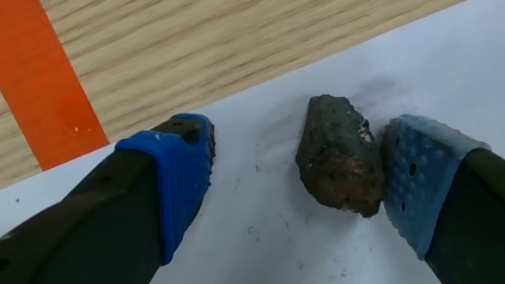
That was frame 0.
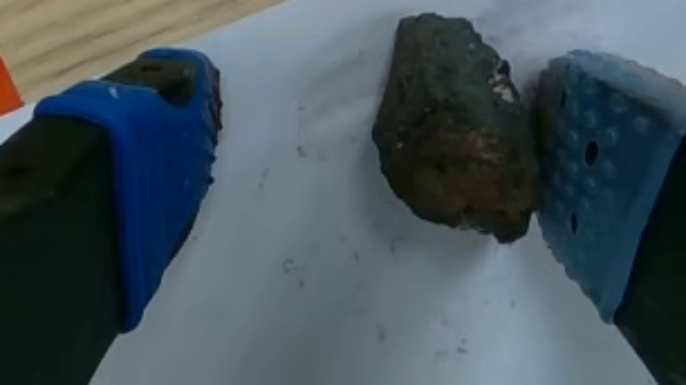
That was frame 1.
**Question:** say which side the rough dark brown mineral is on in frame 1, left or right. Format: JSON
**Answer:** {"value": "right"}

